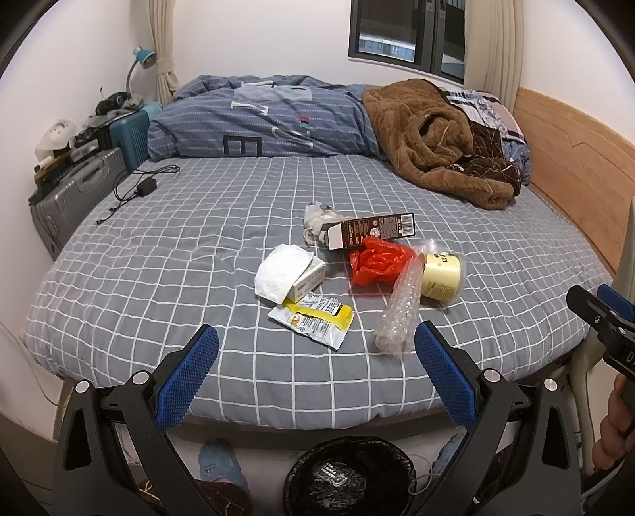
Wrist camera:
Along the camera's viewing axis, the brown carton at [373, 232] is 393 millimetres out.
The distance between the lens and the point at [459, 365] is 73 millimetres.
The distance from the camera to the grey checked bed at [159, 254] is 411 millimetres.
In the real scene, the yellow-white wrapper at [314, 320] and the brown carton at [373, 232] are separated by 174 millimetres, point to point.
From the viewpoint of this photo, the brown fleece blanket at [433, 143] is 735 millimetres away.
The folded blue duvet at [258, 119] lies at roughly 792 millimetres from the camera.
